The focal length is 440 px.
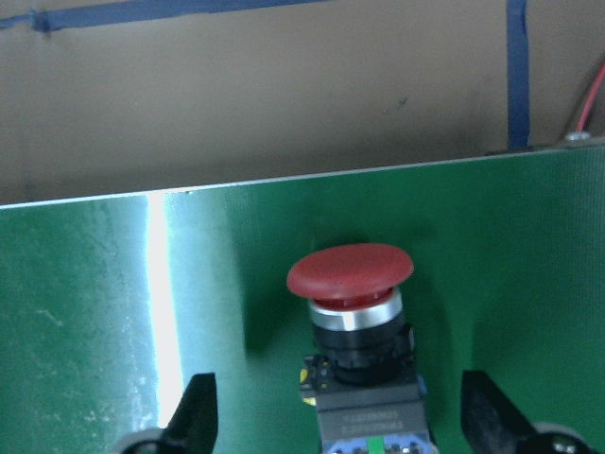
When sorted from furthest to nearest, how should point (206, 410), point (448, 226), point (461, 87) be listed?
point (461, 87)
point (448, 226)
point (206, 410)

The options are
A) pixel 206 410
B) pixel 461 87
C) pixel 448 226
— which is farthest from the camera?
pixel 461 87

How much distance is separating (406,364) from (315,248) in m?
0.050

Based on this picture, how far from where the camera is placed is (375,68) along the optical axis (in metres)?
0.217

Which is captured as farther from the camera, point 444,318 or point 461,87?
point 461,87

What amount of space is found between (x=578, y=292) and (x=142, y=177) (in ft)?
0.668

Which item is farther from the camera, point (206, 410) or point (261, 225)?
point (261, 225)

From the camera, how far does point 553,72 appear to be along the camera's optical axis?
8.29 inches

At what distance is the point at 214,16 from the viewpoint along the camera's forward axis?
220 mm

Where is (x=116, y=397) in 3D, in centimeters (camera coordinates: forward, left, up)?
(17.2, 7.3, -6.7)

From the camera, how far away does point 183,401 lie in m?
0.128

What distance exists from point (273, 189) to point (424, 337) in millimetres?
77

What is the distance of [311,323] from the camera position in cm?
16.3

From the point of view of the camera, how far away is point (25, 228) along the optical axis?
6.53 inches

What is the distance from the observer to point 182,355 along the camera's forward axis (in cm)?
16.8

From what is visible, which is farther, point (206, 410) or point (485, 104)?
point (485, 104)

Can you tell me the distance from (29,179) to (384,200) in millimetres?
194

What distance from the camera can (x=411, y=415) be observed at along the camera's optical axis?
13.8 cm

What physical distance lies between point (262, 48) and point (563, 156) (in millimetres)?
145

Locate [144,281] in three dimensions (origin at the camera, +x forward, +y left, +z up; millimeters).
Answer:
(166, 60, -20)

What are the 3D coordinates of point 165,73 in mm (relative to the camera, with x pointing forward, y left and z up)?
(225, 71, 79)

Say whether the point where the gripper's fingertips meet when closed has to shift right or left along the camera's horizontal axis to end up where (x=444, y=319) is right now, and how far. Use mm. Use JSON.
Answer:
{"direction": "right", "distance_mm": 39}

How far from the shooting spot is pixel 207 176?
0.229 meters

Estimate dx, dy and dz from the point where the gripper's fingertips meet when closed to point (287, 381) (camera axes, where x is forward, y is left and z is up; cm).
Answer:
(0.6, 1.8, -0.1)

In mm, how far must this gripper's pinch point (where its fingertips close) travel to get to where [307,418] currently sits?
20

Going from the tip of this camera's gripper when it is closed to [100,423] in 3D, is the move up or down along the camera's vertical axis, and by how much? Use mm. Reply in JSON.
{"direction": "down", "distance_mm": 20}

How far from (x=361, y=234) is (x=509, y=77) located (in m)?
0.122
